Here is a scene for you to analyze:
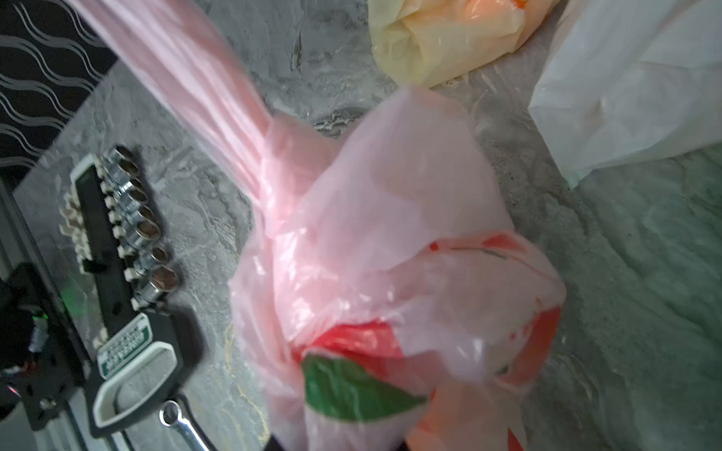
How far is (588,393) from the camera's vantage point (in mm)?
207

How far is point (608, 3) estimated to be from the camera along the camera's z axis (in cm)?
15.5

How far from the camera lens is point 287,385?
3.04 inches

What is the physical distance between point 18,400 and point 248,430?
0.291 meters

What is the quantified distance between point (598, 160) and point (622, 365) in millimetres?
134

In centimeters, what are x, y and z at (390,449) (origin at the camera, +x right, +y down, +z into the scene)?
(0.7, 4.8, 6.5)

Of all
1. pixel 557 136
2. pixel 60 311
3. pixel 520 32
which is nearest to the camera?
pixel 557 136

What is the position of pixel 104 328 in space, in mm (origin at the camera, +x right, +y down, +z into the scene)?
(-279, 104, 274)

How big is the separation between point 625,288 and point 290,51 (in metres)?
0.389

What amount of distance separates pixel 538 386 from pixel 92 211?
49.5 centimetres

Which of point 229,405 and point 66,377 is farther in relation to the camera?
point 66,377

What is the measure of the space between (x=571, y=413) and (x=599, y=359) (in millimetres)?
40

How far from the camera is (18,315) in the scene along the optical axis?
28.5 cm

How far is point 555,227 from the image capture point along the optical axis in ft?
0.770

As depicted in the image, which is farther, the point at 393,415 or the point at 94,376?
the point at 94,376

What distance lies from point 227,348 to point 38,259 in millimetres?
330

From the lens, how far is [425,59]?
25.5 centimetres

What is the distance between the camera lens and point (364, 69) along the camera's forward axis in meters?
0.303

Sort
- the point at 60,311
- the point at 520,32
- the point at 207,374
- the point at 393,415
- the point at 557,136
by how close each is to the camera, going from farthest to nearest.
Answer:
the point at 60,311, the point at 207,374, the point at 520,32, the point at 557,136, the point at 393,415

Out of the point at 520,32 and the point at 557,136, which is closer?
the point at 557,136

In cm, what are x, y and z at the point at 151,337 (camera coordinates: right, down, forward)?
(-20.9, 10.4, 25.6)

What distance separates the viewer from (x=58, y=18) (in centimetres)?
37.1

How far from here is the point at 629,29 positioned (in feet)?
0.512
